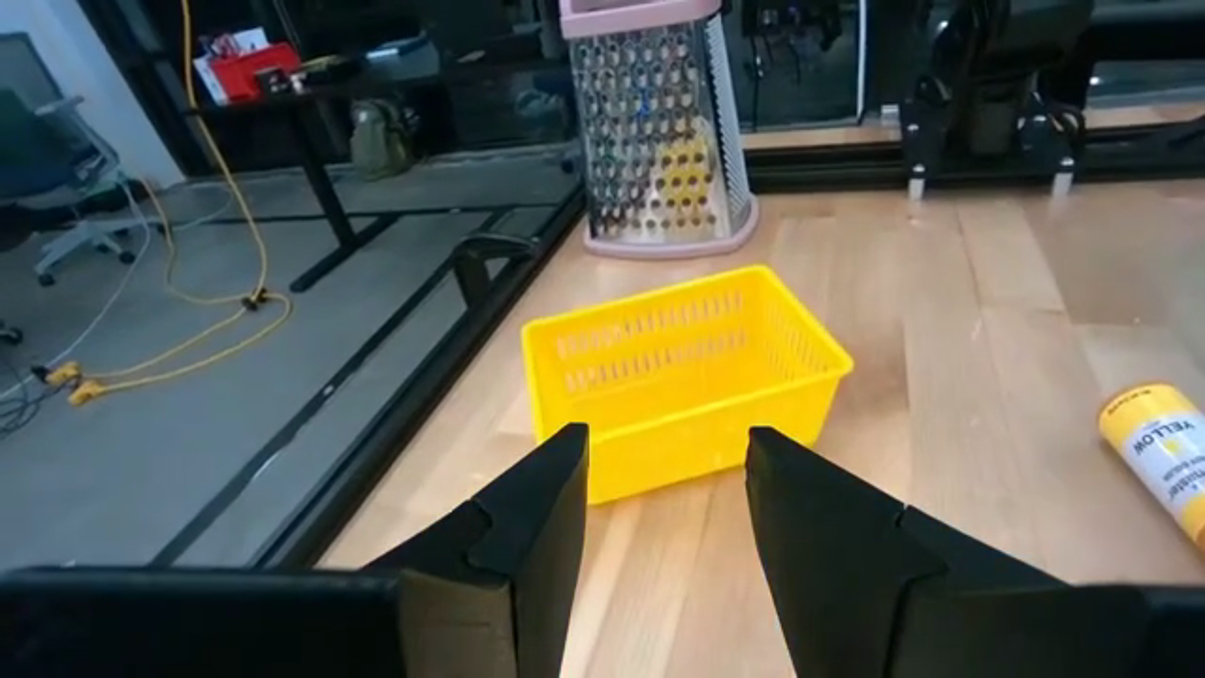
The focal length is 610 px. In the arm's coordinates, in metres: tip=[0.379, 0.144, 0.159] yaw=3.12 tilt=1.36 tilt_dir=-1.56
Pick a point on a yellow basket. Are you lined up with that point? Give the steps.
Yellow basket: pixel (684, 364)
Spot straight below the gripper: below the image
Offset right in the image ≈ 0.013 m
Offset up in the image ≈ 0.236 m
Image right, in the arm's axes = (cos(yaw), sin(yaw)) = (cos(3.12), sin(3.12)) = (-1.000, 0.022)
Image up, in the arm's axes = (-sin(yaw), cos(yaw)) = (-0.022, -1.000)
Move = offset right * image right + offset up * image up = 0.013 * (-1.000, 0.022) + 0.236 * (-0.022, -1.000) = (-0.018, -0.236) m
New position = tip + move = (0.379, 0.144) + (-0.018, -0.236) = (0.361, -0.092) m
Length of the move = sqrt((-0.018)^2 + (-0.236)^2) = 0.237 m
Lined up (within 0.02 m)? 0.237 >= 0.02, so no
